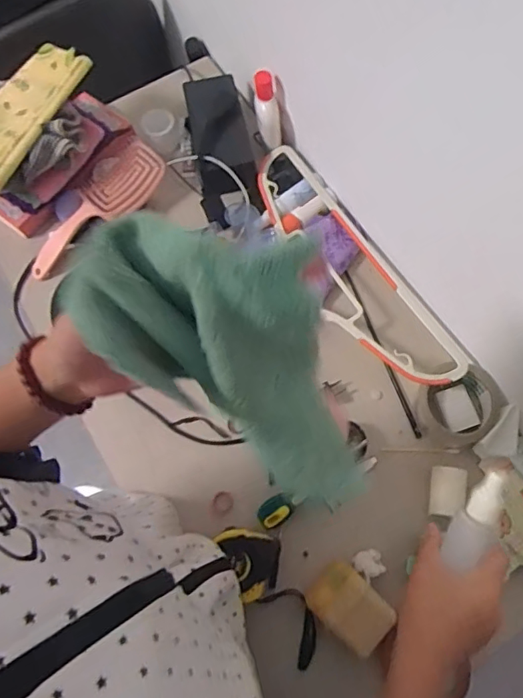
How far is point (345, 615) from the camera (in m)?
0.53
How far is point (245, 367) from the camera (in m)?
0.29
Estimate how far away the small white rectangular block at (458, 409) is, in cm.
62.7
